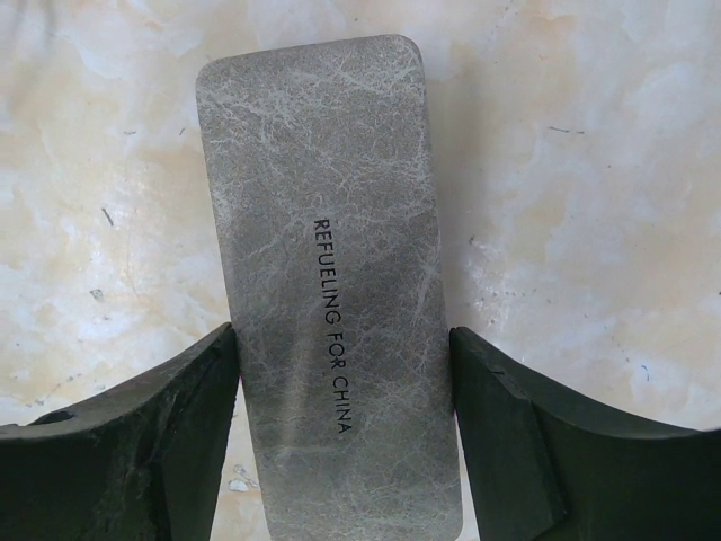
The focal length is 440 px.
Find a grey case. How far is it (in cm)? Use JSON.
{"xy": [317, 141], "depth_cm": 12.2}
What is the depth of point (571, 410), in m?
0.079
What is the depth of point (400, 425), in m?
0.134
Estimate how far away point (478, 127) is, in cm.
15.3
